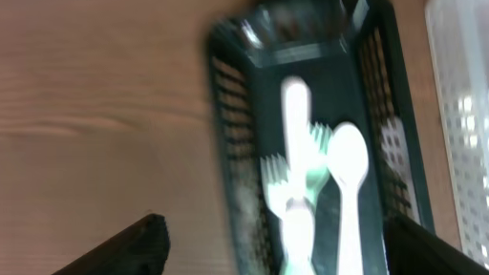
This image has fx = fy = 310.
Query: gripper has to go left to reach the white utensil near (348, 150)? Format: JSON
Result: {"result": false}
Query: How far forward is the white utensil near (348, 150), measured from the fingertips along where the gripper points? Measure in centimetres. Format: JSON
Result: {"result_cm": 16.2}
